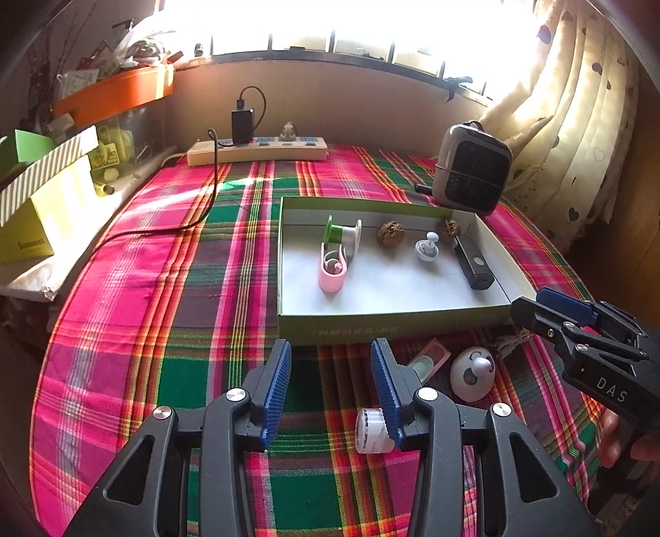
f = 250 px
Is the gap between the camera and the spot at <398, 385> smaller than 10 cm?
Yes
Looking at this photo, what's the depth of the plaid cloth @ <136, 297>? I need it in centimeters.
17.9
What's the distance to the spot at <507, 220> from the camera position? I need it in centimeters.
38.7
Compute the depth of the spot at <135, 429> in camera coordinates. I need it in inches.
4.2
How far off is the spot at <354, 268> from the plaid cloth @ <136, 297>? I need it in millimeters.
203
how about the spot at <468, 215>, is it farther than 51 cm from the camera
No
